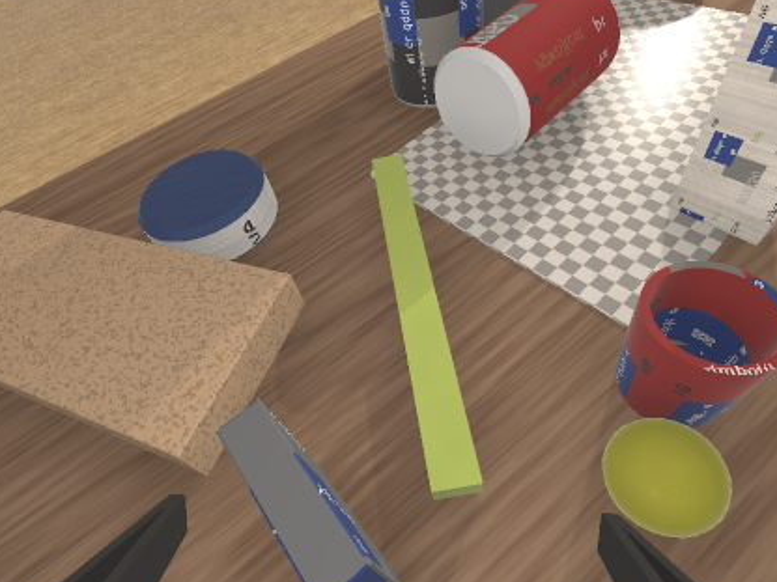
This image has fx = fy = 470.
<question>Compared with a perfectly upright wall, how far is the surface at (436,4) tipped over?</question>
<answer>0 deg</answer>
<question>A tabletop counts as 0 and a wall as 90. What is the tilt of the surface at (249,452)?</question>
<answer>0 deg</answer>
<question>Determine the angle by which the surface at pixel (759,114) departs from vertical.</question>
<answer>0 deg</answer>
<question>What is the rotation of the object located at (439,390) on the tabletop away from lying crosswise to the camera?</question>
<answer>82 deg</answer>
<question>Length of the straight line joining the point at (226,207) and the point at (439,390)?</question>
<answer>6.6 inches</answer>
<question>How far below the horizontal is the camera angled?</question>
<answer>52 deg</answer>
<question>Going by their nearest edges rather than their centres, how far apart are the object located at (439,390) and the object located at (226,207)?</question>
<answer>2.7 inches</answer>
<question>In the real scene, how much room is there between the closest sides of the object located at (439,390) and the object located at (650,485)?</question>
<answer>1.7 inches</answer>
